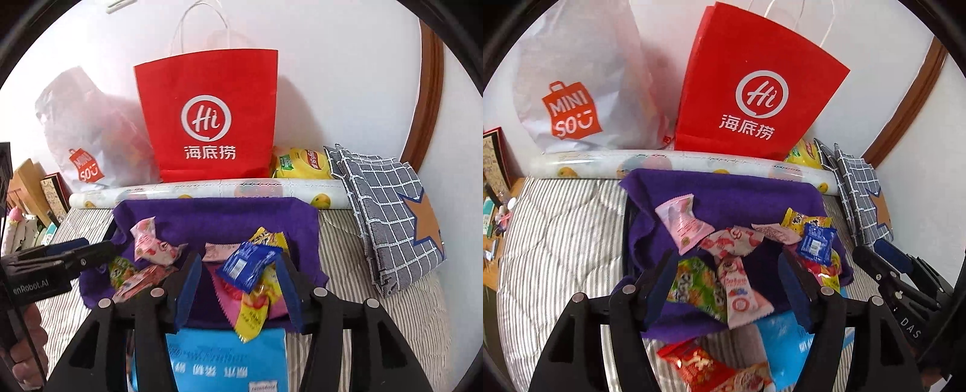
Please report the distance between the lens and the yellow chip bag @ (302, 164). Report lengths in cm.

37cm

Would pixel (212, 148) be farther from the viewpoint than the stiff red paper bag @ (212, 117)? Answer yes or no.

Yes

What's the depth of the flat pink wrapper @ (229, 302) in this frame, in cm?

18cm

What's the depth to the yellow packet @ (252, 311), in cm?

16cm

